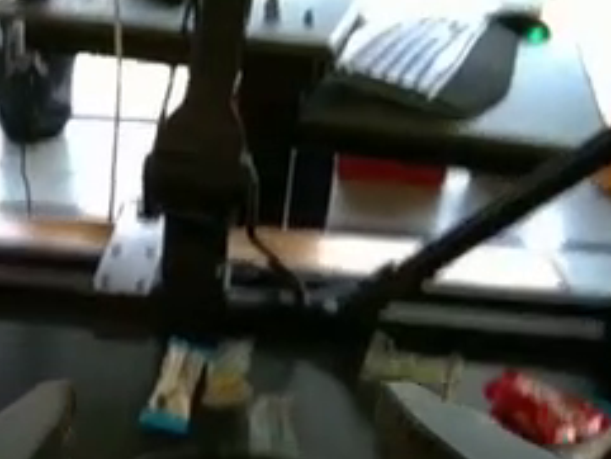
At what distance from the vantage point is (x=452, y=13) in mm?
1380

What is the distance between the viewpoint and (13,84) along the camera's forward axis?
10.100 feet

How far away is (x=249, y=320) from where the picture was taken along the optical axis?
692 mm

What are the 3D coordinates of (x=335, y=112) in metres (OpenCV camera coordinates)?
(0.031, -0.138, 1.020)

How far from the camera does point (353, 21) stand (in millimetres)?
1182

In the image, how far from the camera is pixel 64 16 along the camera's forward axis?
1033 millimetres

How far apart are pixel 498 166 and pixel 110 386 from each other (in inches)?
23.05

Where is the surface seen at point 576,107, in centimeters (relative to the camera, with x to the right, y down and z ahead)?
(32.3, -14.8, 111.5)

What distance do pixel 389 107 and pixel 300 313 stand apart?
0.42 metres

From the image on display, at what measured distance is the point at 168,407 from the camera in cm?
56.9

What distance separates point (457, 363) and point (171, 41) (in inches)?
22.69

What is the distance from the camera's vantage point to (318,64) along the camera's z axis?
101.2 cm

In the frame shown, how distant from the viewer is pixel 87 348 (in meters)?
0.63

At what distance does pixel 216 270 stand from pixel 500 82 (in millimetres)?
619

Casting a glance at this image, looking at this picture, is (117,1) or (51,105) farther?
(51,105)

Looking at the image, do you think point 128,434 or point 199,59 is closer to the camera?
point 128,434

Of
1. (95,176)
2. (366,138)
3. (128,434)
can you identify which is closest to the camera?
(128,434)

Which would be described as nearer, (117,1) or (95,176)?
(117,1)

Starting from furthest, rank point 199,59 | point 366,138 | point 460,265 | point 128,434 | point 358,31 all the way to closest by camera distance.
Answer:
point 358,31 → point 366,138 → point 460,265 → point 199,59 → point 128,434

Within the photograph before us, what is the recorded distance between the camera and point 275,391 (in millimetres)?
612

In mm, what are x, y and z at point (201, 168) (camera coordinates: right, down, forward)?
(-81, -47, 638)

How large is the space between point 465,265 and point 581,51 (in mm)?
663

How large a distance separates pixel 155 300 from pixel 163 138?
0.460ft
